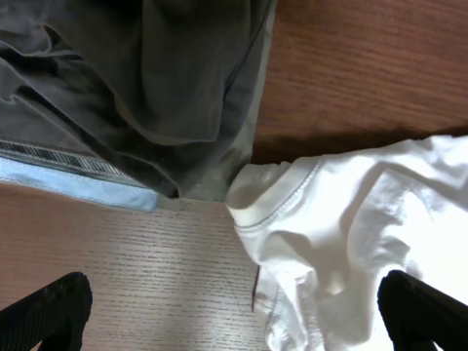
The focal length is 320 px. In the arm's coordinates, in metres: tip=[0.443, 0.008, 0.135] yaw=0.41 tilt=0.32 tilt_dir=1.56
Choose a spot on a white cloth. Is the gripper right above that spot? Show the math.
White cloth: pixel (425, 208)
Spot straight below the gripper: (210, 194)
Error right in the image ≈ 0.140 m
Error up in the image ≈ -0.004 m
Image right, in the arm's axes = (cos(yaw), sin(yaw)) = (cos(0.41), sin(0.41)) = (0.917, 0.399)
Image up, in the arm's axes = (-sin(yaw), cos(yaw)) = (-0.399, 0.917)
Move = error right × image right + error up × image up = 0.140 × (0.917, 0.399) + (-0.004) × (-0.399, 0.917) = (0.130, 0.052) m
New position = tip + move = (0.443, 0.008) + (0.130, 0.052) = (0.573, 0.060) m
Distance to move = √(0.130² + 0.052²) = 0.140 m
Lined up (within 0.02 m)? 0.140 ≥ 0.02, so no
